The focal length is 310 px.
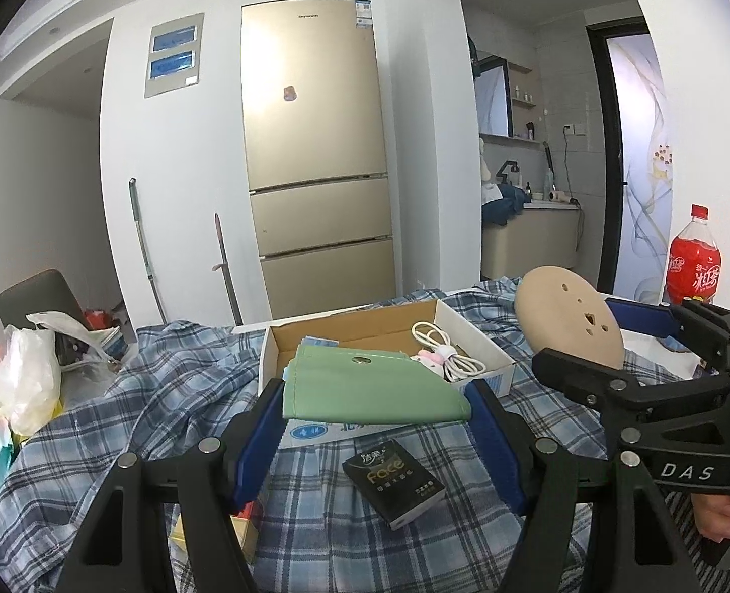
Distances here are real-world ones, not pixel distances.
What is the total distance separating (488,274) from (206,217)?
60.34 inches

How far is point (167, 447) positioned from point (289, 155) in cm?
101.8

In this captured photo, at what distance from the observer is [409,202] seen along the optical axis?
1575mm

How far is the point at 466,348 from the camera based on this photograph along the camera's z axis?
36.3cm

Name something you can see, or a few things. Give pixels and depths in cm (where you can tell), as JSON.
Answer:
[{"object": "red soda bottle", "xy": [694, 264]}, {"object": "green soft pouch", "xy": [373, 390], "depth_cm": 11.2}, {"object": "fridge", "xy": [318, 163], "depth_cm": 104.1}, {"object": "open cardboard box", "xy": [348, 322], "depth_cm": 41.2}, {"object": "coiled white cable", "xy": [446, 349]}, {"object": "plaid shirt", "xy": [152, 405], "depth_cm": 25.4}]

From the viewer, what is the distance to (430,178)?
131.5 centimetres

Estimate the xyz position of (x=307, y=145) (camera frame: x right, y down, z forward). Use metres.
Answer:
(-0.210, -0.545, 1.008)

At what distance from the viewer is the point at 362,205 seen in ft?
3.737

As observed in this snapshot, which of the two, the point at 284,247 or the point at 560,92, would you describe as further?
the point at 560,92

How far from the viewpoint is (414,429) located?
0.840 ft

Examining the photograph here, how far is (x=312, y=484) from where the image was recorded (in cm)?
20.8

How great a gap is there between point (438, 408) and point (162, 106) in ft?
6.066

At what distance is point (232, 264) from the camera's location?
1551 mm

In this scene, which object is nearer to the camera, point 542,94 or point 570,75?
point 570,75

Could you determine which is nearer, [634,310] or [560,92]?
[634,310]

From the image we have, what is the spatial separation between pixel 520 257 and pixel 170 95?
2.086m

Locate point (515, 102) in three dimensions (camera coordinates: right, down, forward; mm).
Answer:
(1018, -1342, 1633)

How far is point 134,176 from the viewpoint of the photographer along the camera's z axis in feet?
4.018
